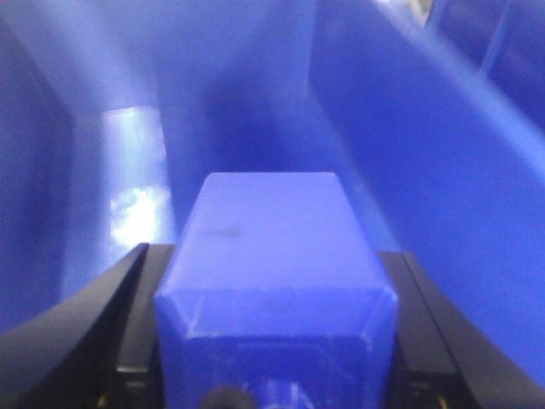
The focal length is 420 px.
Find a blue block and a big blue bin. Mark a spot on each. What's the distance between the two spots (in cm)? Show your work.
Blue block: at (277, 302), depth ≈ 7.4 cm
Big blue bin: at (133, 98), depth ≈ 49.4 cm
Gap in the image plane ≈ 19.7 cm
Depth gap = 49.4 - 7.4 = 42.0 cm
Total distance = √(gap in the image plane² + depth gap²) = √(19.7² + 42.0²) = 46.4 cm
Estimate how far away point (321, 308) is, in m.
0.074
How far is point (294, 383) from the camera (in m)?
0.072
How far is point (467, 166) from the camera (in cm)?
27.1
